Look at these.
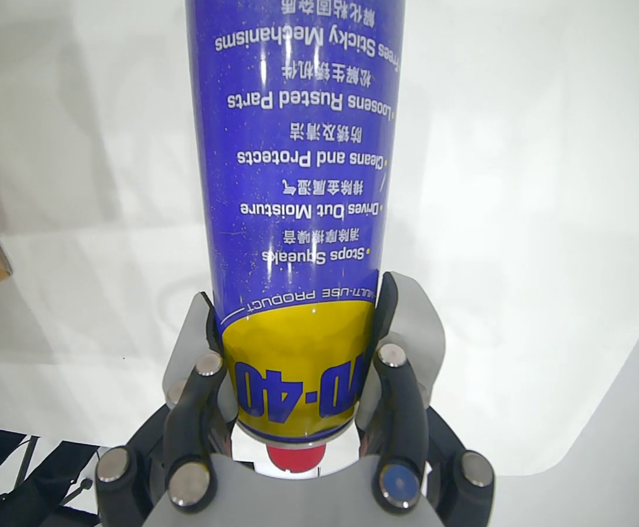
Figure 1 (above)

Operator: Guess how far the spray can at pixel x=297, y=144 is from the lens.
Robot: approximately 7.0 cm
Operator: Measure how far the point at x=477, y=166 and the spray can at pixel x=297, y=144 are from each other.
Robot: approximately 12.5 cm
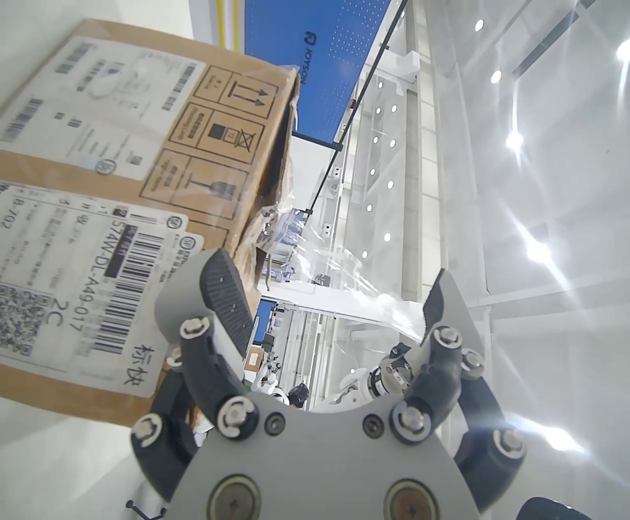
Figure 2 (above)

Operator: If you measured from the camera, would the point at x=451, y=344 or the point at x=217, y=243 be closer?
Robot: the point at x=451, y=344
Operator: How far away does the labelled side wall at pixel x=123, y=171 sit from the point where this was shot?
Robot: approximately 11.2 cm
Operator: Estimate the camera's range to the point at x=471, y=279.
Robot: approximately 465.9 cm
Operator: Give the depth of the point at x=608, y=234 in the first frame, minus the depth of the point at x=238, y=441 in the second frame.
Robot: 11.0 cm
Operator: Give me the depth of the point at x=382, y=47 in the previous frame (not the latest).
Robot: approximately 7.3 cm
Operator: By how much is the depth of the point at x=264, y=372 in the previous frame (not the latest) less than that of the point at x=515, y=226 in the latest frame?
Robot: 386.3 cm
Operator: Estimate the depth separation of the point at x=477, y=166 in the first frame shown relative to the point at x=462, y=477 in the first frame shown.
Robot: approximately 9.2 cm
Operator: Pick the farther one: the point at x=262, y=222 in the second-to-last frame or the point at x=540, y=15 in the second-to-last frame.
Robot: the point at x=540, y=15 in the second-to-last frame
